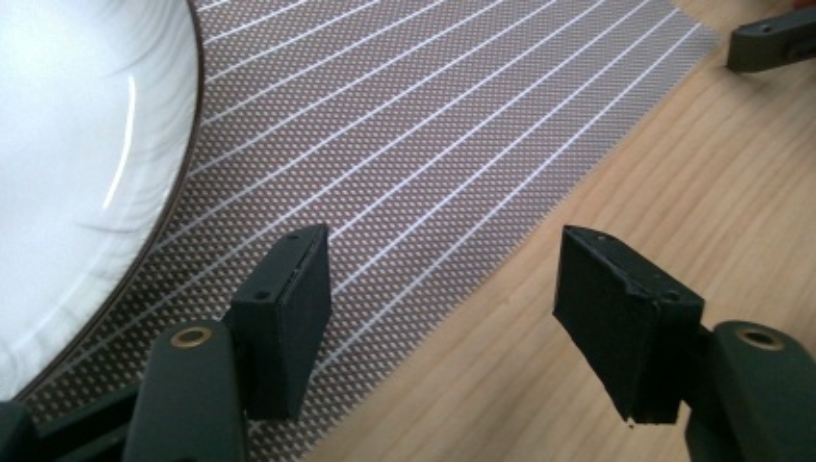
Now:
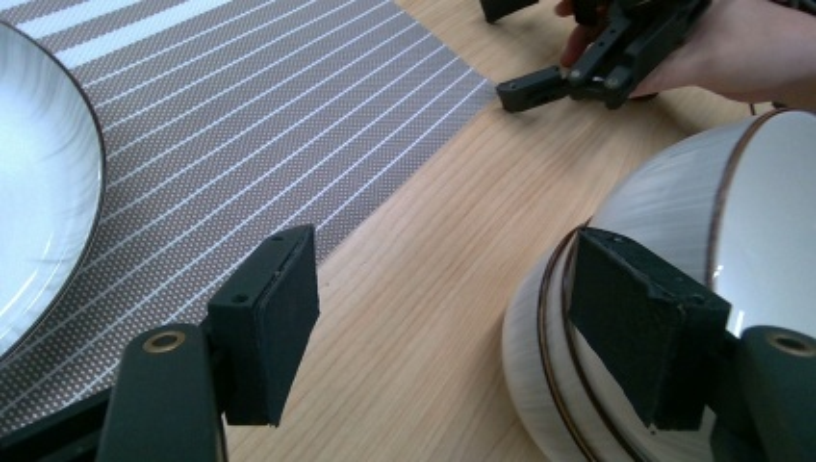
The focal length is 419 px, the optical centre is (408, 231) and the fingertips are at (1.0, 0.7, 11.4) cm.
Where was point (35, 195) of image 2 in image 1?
[97, 127]
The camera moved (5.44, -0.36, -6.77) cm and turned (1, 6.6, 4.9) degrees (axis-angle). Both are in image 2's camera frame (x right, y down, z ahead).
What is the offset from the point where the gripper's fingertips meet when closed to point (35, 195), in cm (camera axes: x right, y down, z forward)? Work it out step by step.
In image 1: (97, 127)
Lens distortion: small
Corrected for the turn = (97, 127) rotated by (-1, -6.6, -4.9) degrees = (8, 156)
Disparity in y = 156 - 195 = -39 px
Pixels from centre = 156 - 231 = -75 px
Depth = (focal length * move down - pixels from centre * move ahead) / disparity = (419 * (-0.36) - (-75) * (-6.77)) / (-39) = (-150.84 - 507.75) / (-39) = -658.59 / (-39) = 16.9 cm
Right of the camera ~ -15.2 cm
Down from the camera ~ -1.5 cm
Offset = (right, down, depth) - fingertips = (-15.2, -1.5, 16.9) - (1.0, 0.7, 11.4) = (-16.2, -2.2, 5.5) cm
Between the fingers? no
